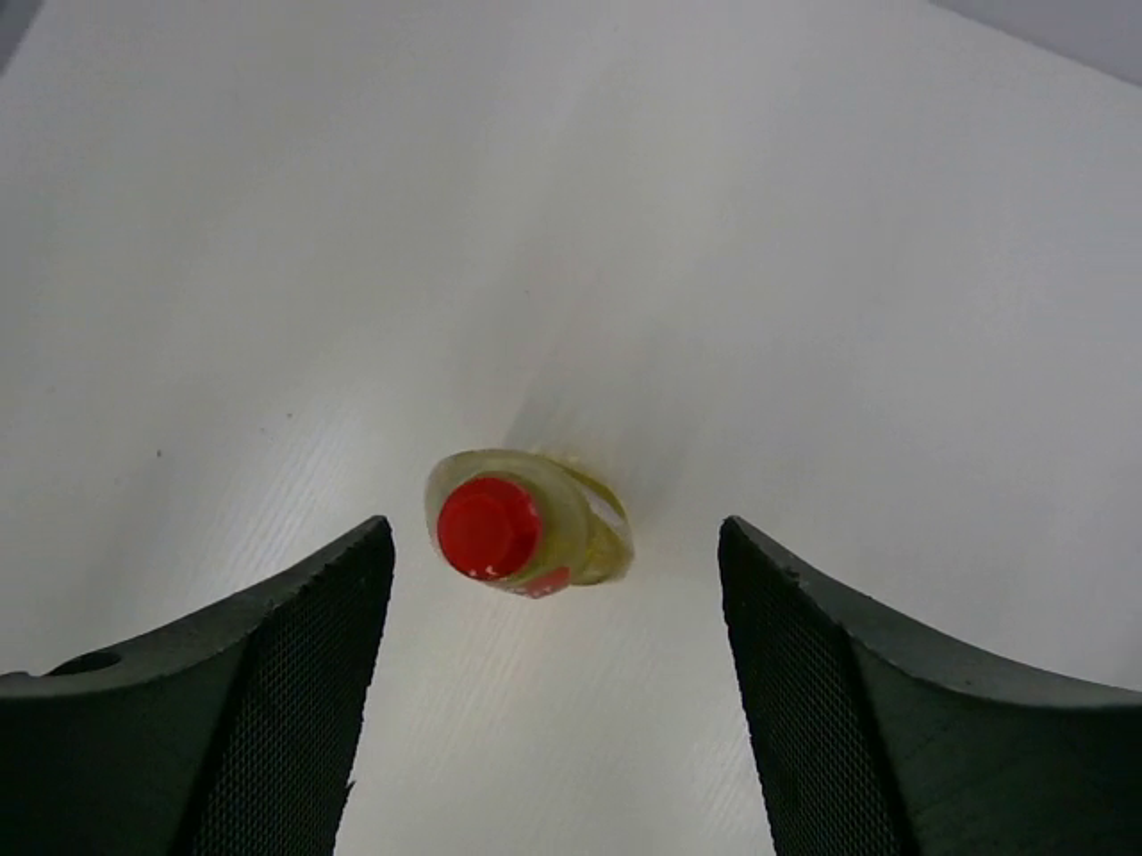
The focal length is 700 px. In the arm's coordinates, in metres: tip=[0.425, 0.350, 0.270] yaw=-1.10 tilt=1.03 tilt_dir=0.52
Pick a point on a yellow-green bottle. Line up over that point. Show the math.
Yellow-green bottle: at (525, 525)
Spot straight below the gripper: (576, 535)
Gap right in the picture ≈ -0.012 m
Gap up in the picture ≈ 0.003 m
Picture right, in the arm's axes = (cos(yaw), sin(yaw)) = (cos(-1.10), sin(-1.10)) = (0.454, -0.891)
Picture up, in the arm's axes = (-sin(yaw), cos(yaw)) = (0.891, 0.454)
Move = gap right · picture right + gap up · picture up = -0.012 · (0.454, -0.891) + 0.003 · (0.891, 0.454) = (-0.003, 0.012) m
New position = tip + move = (0.425, 0.350) + (-0.003, 0.012) = (0.422, 0.362) m
Length of the move = √((-0.003)² + 0.012²) = 0.012 m
Lined up before the move (within 0.02 m)? 0.012 < 0.02, so yes
